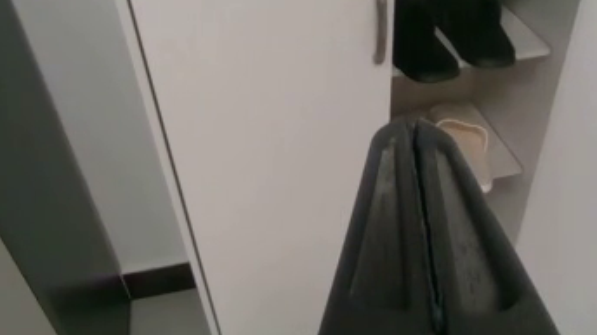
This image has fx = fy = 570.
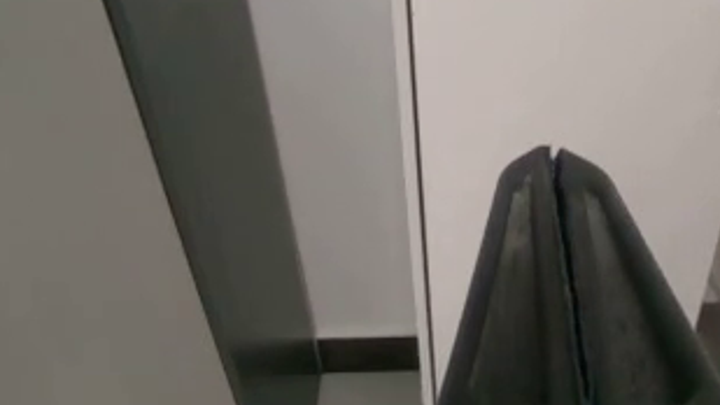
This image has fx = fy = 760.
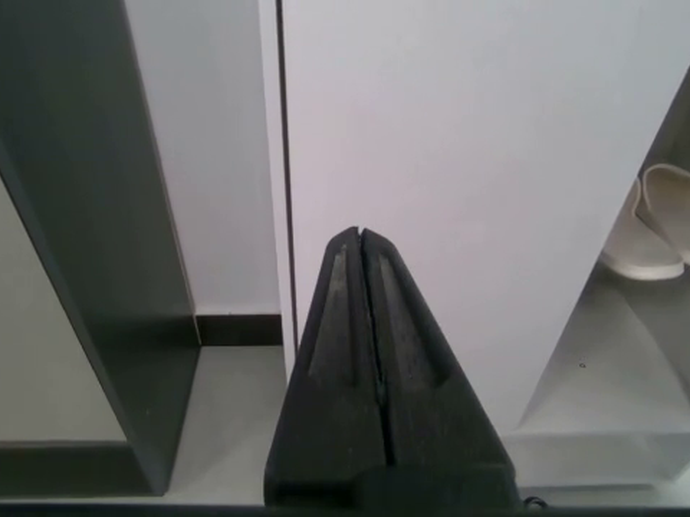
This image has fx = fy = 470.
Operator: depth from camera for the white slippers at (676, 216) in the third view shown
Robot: 504 mm
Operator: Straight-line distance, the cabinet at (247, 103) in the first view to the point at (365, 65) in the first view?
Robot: 126 mm
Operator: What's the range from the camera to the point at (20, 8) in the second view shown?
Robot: 524 mm
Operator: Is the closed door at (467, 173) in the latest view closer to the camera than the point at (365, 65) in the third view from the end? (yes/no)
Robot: yes
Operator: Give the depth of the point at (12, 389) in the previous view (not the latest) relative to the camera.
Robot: 796 mm
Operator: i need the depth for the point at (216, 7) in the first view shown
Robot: 525 mm
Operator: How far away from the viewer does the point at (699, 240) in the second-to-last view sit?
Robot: 602 mm
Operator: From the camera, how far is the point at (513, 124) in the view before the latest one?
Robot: 542 mm
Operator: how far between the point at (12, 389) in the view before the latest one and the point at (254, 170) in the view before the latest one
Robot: 302 mm
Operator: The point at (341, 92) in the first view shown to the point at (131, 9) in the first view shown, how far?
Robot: 217 mm
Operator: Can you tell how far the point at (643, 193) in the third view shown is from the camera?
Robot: 522 mm
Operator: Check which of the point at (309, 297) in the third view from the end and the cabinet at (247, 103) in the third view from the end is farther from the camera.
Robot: the point at (309, 297) in the third view from the end
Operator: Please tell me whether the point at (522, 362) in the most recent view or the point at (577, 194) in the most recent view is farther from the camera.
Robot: the point at (522, 362) in the most recent view
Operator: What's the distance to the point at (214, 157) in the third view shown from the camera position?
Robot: 605 mm
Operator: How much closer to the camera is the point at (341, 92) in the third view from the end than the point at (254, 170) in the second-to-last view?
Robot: 211 mm
